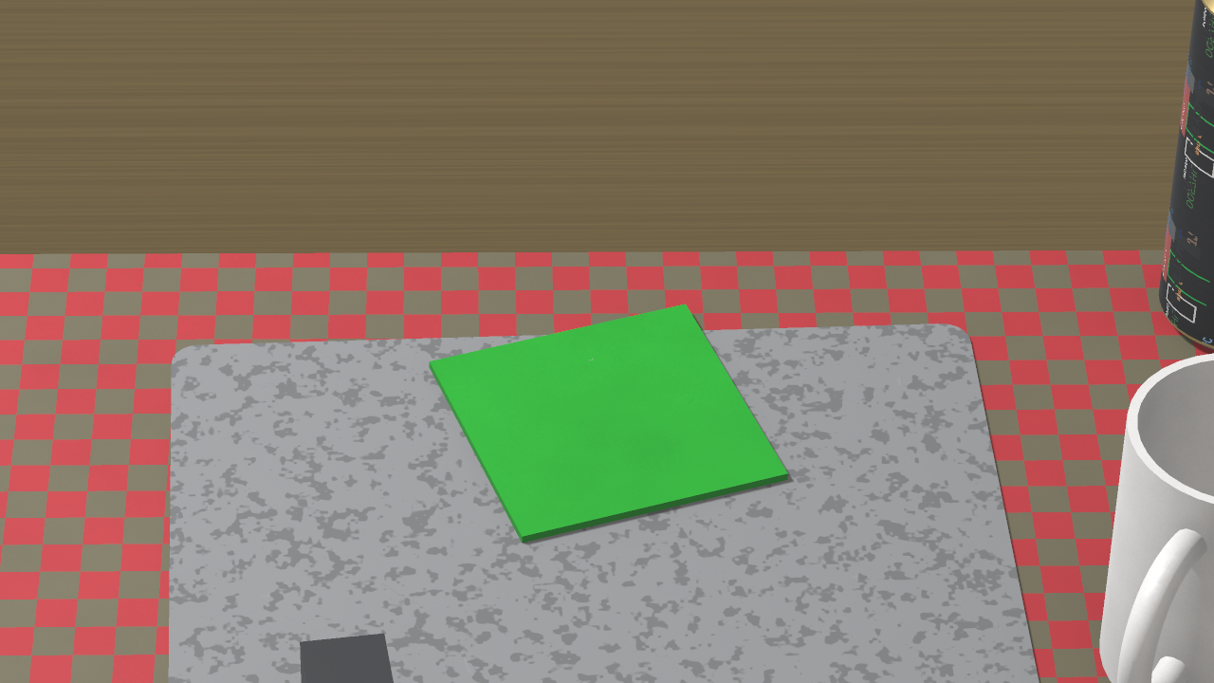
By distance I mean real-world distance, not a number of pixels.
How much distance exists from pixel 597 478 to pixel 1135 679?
0.21m

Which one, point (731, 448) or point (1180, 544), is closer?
point (1180, 544)

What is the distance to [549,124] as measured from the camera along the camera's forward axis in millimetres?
1933

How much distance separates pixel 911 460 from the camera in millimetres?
1438

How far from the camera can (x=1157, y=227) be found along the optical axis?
197.9 centimetres

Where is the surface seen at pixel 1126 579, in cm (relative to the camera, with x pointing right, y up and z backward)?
(15.3, -7.0, -133.5)

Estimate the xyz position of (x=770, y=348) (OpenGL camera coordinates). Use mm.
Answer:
(53, -2, -1478)

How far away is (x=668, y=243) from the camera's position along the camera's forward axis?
197.6 cm

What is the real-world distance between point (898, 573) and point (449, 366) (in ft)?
0.55

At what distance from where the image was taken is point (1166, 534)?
1.31m

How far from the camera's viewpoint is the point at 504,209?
1.96m

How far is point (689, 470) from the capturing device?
4.684 ft

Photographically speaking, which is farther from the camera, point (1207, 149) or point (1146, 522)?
point (1207, 149)

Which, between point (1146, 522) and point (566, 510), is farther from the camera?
point (566, 510)

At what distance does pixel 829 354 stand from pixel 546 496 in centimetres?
11.8

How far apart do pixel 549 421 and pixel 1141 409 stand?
0.21m

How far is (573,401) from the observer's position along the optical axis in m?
1.45
